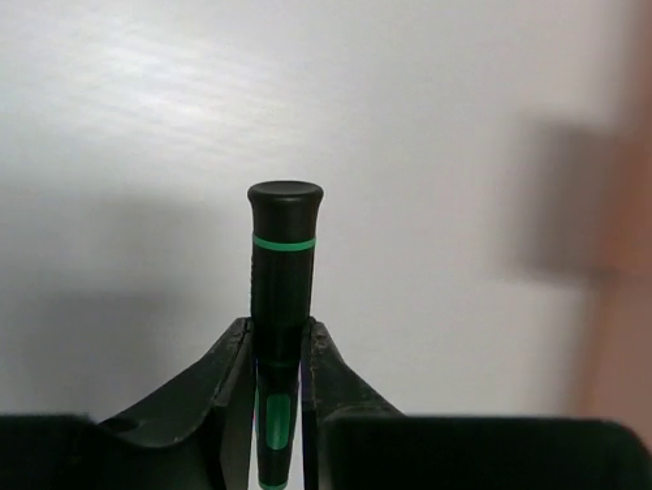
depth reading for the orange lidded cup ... not in the image
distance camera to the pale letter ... pale letter not found
range the spot at [522, 179] to the small thin dark-handled screwdriver at [283, 257] ... 21.1 cm
